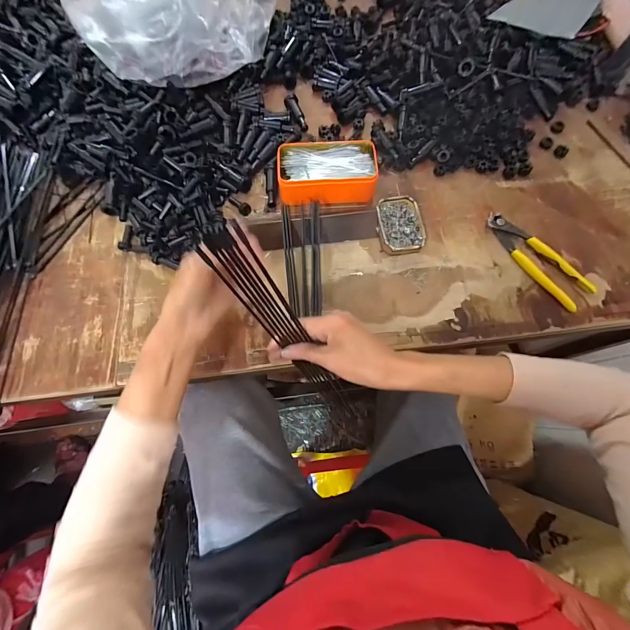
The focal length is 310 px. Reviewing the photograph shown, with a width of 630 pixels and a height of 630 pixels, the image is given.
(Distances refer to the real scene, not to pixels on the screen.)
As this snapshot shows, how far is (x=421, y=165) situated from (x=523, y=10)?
0.406m

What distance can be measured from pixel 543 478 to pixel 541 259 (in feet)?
2.558

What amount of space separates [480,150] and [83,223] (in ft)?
2.008

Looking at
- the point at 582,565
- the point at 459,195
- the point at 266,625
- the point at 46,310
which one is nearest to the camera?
the point at 266,625

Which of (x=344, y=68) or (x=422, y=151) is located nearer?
(x=422, y=151)

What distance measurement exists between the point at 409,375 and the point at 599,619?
193 millimetres

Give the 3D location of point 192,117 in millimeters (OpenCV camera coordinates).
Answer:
(-191, -309, 486)

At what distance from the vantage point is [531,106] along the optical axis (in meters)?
0.512

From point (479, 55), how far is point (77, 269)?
72.4 centimetres

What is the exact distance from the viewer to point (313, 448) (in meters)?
1.036

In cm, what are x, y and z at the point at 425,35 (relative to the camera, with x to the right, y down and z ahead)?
(19.8, -50.0, 54.8)

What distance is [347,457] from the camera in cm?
103.6

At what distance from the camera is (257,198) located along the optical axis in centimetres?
47.8

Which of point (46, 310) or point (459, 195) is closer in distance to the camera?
point (46, 310)

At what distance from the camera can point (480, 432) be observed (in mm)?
927

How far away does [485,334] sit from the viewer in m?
0.407

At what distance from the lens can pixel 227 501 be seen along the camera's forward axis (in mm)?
419

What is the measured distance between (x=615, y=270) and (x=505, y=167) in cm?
21.6

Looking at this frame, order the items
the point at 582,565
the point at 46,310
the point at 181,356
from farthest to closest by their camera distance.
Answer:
the point at 582,565, the point at 46,310, the point at 181,356

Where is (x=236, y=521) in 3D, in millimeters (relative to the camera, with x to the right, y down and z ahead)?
(-104, 275, 421)

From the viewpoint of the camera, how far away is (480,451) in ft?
3.115

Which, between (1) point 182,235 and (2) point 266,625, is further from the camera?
(1) point 182,235

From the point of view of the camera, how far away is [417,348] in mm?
405
